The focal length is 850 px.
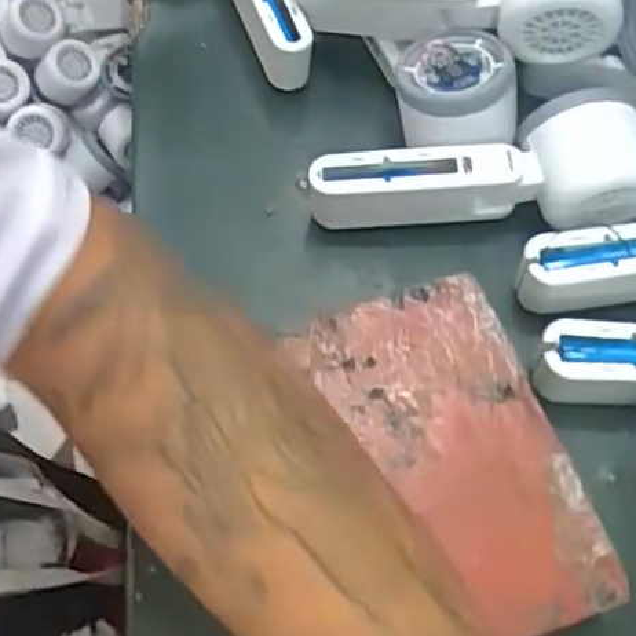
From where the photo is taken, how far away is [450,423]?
36.9 centimetres

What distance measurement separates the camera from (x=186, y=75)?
494mm

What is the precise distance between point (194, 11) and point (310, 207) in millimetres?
155

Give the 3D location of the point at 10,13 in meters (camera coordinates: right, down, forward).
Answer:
(-0.312, -0.309, 0.817)

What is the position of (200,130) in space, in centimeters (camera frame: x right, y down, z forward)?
(-6.9, -11.0, 48.5)

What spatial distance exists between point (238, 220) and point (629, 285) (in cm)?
19.8

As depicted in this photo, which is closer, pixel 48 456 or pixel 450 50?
pixel 450 50

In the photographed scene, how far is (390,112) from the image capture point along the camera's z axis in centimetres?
46.2

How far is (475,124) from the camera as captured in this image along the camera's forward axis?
414mm

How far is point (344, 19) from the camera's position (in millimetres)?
448

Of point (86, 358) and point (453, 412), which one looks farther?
point (453, 412)

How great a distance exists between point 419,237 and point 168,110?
0.568 feet

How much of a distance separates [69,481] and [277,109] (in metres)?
0.27

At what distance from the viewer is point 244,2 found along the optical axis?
0.47 metres

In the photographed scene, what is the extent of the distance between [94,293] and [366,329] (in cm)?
14.0

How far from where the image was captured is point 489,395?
1.219 feet

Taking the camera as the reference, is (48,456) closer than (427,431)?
No

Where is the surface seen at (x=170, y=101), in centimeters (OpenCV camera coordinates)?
(-8.9, -13.1, 49.7)

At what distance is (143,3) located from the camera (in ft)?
1.61

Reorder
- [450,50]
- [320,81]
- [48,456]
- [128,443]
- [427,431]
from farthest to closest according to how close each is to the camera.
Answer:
[48,456] > [320,81] > [450,50] > [427,431] > [128,443]

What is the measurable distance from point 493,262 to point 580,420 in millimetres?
86

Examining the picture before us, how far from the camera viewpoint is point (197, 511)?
266 millimetres

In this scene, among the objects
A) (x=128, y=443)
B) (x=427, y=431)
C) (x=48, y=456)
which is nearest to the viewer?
(x=128, y=443)
